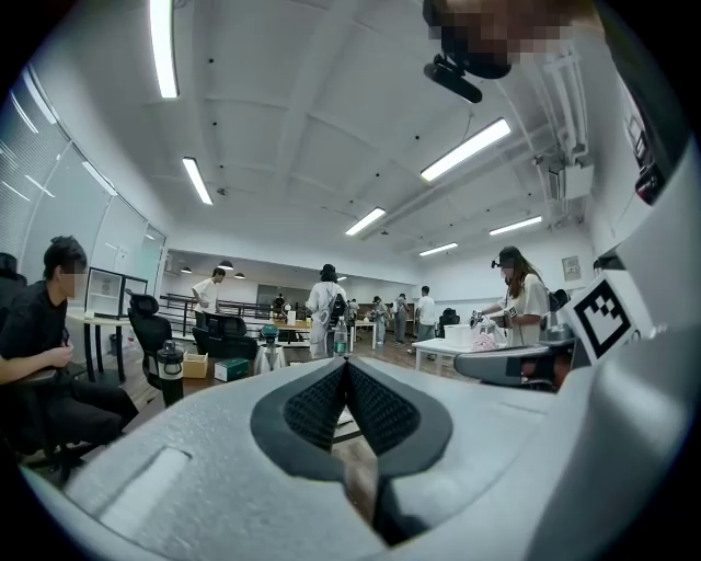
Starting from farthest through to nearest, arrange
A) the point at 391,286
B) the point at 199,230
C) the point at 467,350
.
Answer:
1. the point at 391,286
2. the point at 199,230
3. the point at 467,350

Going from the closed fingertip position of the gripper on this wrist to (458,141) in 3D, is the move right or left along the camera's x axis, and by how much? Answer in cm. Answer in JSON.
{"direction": "right", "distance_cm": 179.5}

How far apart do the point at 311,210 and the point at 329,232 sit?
88.4cm

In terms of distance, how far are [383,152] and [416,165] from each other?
672 mm

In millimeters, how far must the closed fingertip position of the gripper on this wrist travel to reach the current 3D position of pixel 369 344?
5356

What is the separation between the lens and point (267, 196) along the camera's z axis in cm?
355.7

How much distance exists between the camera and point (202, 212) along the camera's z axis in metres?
3.220

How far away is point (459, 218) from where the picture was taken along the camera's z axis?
376.6 centimetres

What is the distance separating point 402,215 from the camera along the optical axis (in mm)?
3796

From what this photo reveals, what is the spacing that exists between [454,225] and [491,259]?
170.3 centimetres

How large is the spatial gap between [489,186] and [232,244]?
5945 millimetres

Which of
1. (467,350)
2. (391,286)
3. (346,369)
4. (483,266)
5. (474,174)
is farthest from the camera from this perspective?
(391,286)

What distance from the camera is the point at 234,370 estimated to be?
63.7 centimetres

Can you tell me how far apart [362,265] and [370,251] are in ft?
2.101

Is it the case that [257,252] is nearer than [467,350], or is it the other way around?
[467,350]

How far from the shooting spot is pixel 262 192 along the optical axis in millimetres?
3404

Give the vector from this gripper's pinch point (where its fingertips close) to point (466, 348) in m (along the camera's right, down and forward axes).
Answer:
(1.132, 0.623, 1.215)

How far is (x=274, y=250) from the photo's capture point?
403.1 centimetres

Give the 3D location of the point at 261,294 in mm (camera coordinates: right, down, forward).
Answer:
(-2922, 522, 5225)

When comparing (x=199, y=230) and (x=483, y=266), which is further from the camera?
(x=483, y=266)

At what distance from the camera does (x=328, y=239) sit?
4768 mm

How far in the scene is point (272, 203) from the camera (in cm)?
380.2

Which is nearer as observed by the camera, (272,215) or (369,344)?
(272,215)

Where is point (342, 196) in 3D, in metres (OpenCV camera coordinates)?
(-0.123, -1.926, 3.636)

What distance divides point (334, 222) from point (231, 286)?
406.1 cm

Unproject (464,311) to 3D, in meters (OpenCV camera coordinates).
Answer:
(3.813, 1.071, 4.672)

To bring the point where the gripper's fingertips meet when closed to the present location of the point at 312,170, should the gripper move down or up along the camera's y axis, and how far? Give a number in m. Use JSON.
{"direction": "up", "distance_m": 2.205}
